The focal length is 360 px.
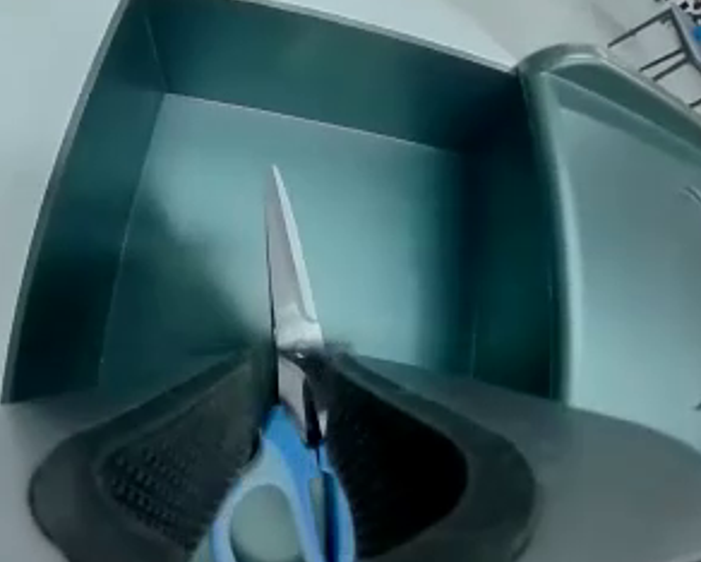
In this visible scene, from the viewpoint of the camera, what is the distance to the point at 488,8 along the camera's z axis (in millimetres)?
1257

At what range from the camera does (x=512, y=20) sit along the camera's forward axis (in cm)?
130.8

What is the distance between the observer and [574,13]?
1.524 meters

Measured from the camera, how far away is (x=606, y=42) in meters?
1.612
